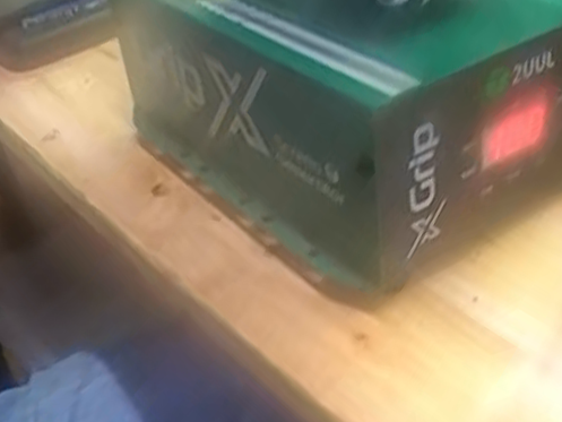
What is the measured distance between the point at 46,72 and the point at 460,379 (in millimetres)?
367

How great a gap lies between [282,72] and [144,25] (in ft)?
0.441

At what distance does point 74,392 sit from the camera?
19.10 inches

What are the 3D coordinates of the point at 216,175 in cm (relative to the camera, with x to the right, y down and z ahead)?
(-3.2, -1.7, 38.5)

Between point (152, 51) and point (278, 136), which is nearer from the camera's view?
point (278, 136)

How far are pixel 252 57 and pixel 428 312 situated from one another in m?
0.124

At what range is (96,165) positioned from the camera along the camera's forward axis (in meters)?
0.425

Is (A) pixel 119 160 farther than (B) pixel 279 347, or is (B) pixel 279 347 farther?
(A) pixel 119 160

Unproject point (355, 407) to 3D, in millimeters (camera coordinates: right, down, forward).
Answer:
(26, 69, 270)

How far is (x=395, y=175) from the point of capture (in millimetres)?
285

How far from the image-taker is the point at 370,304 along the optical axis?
310 millimetres

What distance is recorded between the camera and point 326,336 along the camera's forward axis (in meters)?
0.301

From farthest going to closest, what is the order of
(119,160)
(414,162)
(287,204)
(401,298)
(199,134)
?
1. (119,160)
2. (199,134)
3. (287,204)
4. (401,298)
5. (414,162)

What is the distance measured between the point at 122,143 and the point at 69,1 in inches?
6.95

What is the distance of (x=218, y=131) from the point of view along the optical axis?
14.48 inches

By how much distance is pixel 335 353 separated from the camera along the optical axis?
29.3 centimetres

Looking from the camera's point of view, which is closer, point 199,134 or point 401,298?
point 401,298

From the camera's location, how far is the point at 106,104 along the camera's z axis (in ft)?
1.642

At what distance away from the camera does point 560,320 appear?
0.956ft

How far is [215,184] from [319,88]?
12.4 cm

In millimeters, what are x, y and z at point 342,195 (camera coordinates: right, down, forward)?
(24, -6, 296)

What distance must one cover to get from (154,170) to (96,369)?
5.88 inches

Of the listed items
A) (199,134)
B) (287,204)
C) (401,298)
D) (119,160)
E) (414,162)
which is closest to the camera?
(414,162)
